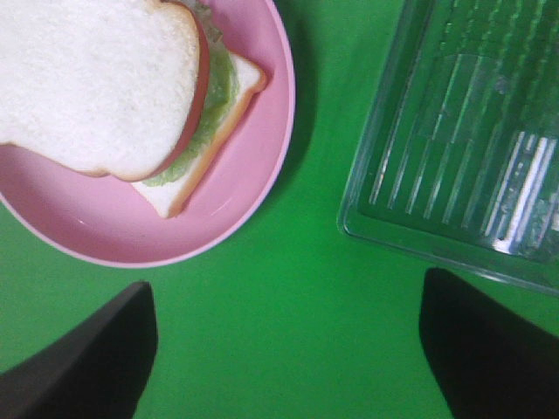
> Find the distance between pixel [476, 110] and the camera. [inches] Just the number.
10.0
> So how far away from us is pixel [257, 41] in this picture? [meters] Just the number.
0.259
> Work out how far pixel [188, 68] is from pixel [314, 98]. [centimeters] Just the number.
7.9
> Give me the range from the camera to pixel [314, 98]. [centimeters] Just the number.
26.9
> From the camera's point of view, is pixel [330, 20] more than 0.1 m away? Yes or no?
Yes
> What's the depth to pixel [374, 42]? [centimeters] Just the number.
25.8
